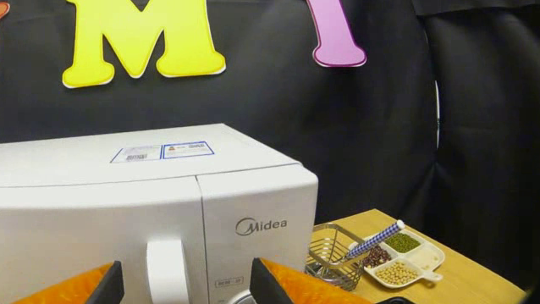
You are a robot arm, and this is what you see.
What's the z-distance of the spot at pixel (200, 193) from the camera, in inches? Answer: 5.0
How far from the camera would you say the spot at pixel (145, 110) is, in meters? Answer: 0.462
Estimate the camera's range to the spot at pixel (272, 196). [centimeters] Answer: 13.8
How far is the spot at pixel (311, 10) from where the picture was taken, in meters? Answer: 0.566
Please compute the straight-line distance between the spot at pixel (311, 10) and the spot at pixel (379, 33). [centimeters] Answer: 21.0
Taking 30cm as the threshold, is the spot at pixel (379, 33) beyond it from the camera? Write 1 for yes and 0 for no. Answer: 1
